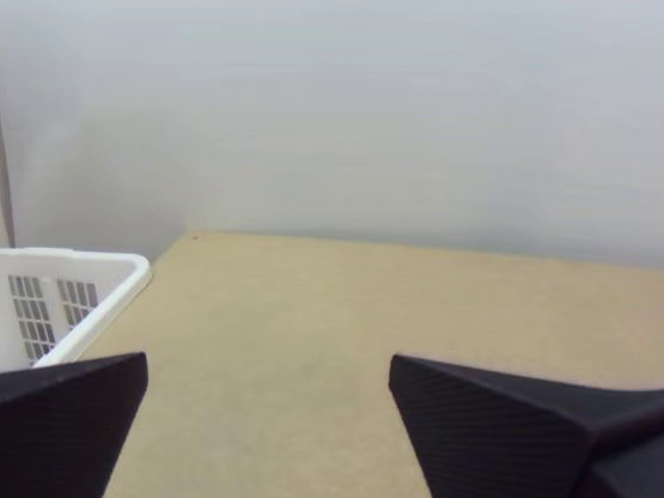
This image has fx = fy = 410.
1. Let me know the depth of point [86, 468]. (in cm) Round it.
6 cm.
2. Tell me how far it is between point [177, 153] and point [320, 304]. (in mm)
315 mm.
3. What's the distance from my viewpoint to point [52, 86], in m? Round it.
0.51 m.
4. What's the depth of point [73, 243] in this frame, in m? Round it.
0.61 m.
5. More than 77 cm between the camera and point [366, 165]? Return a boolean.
False
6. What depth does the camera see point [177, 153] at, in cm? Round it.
56 cm.
